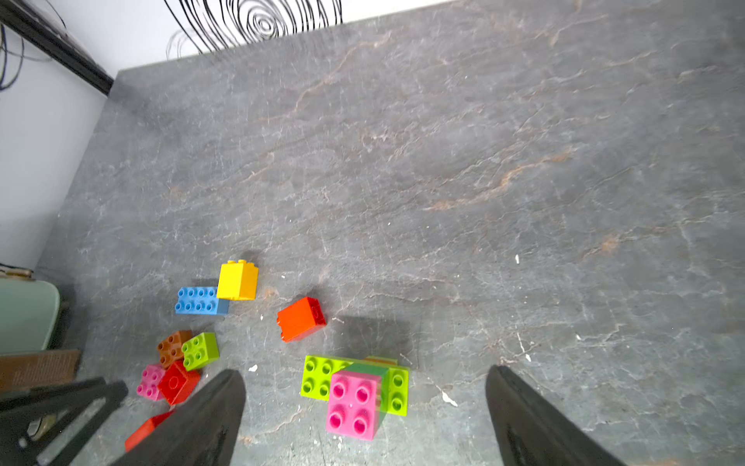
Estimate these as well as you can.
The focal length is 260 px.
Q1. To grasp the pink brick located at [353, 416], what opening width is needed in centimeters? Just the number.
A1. 3.4

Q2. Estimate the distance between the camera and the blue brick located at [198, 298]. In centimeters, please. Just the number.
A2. 33.5

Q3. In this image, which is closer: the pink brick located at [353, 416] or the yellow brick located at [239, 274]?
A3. pink brick

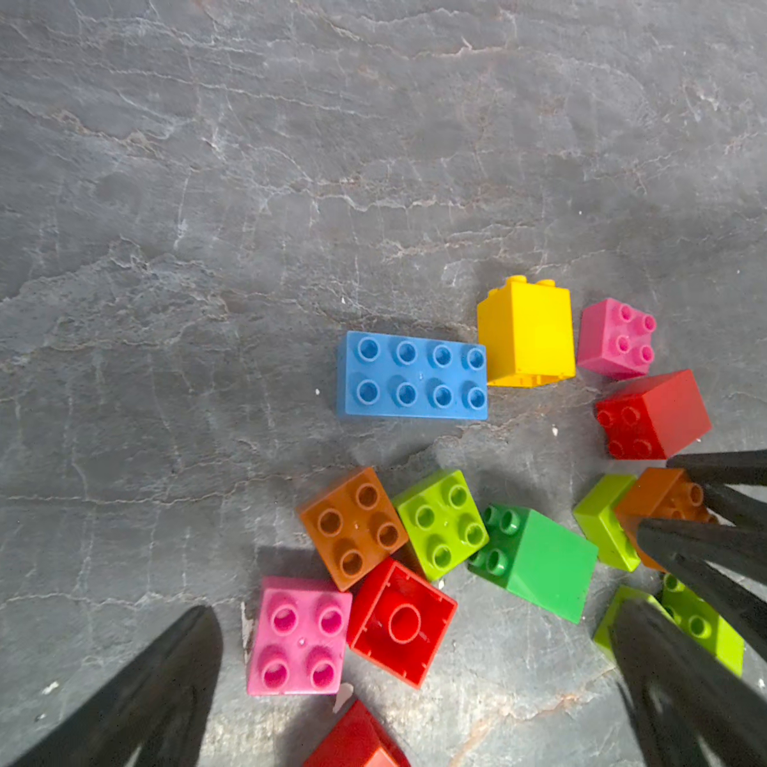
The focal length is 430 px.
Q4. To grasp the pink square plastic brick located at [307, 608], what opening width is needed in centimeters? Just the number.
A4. 3.1

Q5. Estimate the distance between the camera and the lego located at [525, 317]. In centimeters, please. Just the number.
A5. 18.8

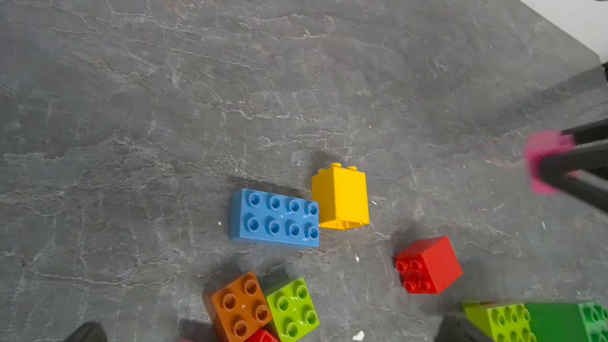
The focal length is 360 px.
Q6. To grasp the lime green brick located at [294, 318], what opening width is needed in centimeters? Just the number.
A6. 3.0

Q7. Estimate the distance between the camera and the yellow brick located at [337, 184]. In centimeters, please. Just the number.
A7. 27.5

